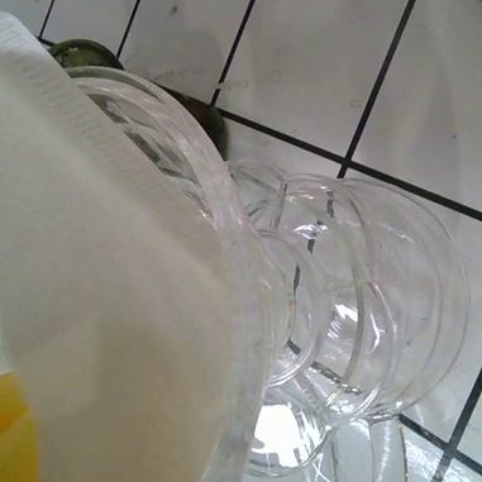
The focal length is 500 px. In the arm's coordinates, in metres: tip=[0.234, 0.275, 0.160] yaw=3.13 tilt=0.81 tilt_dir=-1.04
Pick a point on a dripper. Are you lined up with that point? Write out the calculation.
Dripper: pixel (368, 292)
Spot straight below the gripper: (471, 319)
Gap right in the picture ≈ -0.046 m
Gap up in the picture ≈ 0.012 m
Picture right, in the arm's axes = (cos(yaw), sin(yaw)) = (cos(3.13), sin(3.13)) = (-1.000, 0.012)
Picture up, in the arm's axes = (-sin(yaw), cos(yaw)) = (-0.012, -1.000)
Move = gap right × picture right + gap up × picture up = -0.046 × (-1.000, 0.012) + 0.012 × (-0.012, -1.000) = (0.046, -0.013) m
Target = tip + move = (0.234, 0.275) + (0.046, -0.013) = (0.280, 0.262) m
Length of the move = √(0.046² + (-0.013)²) = 0.048 m
Lined up (within 0.02 m)? 0.048 ≥ 0.02, so no
